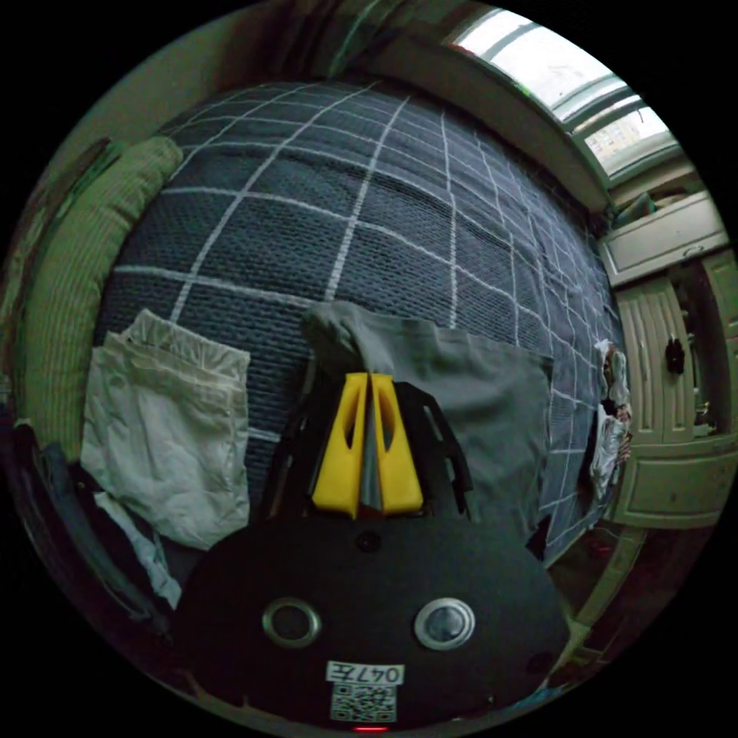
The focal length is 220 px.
Taking depth into account, what's the distance between point (277,190) and point (262,251), in centimetres? Answer in a sentence. It comes to 14.7 centimeters.
Point (477,260) is less than 30 centimeters from camera, true? Reply YES or NO. NO
Estimate the camera's range to point (277,190). Report lengths in centimetres. Answer in a sentence. It's roughly 28.0 centimeters from the lens.
From the camera, how far is point (295,272), in centimetres? Tell me briefly. 28.2 centimeters.
Point (506,251) or point (413,368): which one is farther away from the camera? Answer in a sentence. Point (506,251) is more distant.
What depth would a depth sensor at the camera report for point (262,251), in centimetres? Answer in a sentence. It's 26.8 centimeters away.
I need the actual distance from point (477,260) to point (413,368), not the on-screen one. Report lengths in centimetres. Tell me briefly. About 31.9 centimeters.
